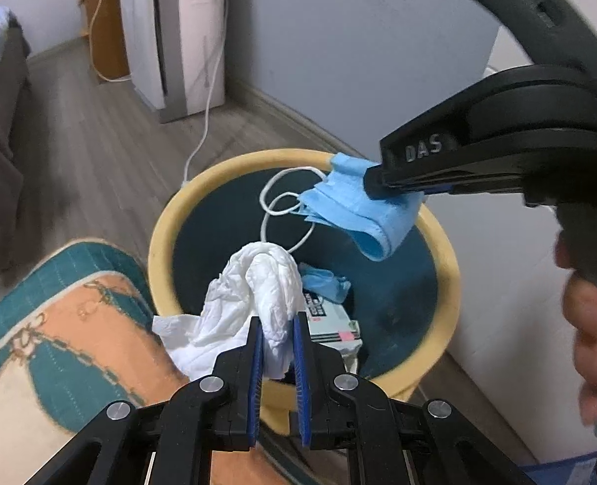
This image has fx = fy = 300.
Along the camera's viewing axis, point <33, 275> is 0.204 meters out.
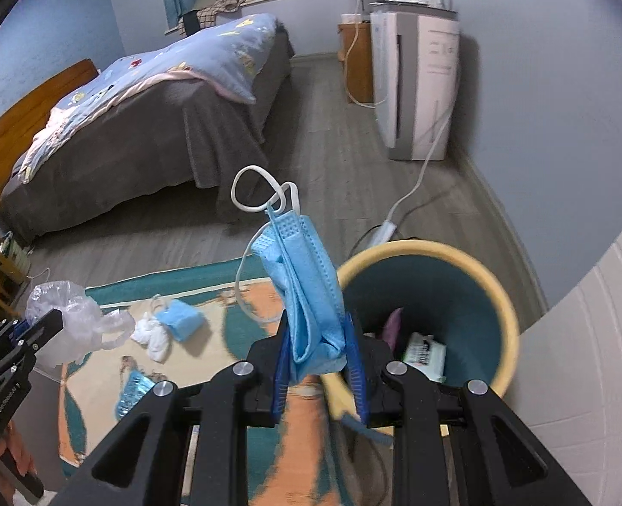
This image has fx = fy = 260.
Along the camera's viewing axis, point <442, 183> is 0.816 meters out.
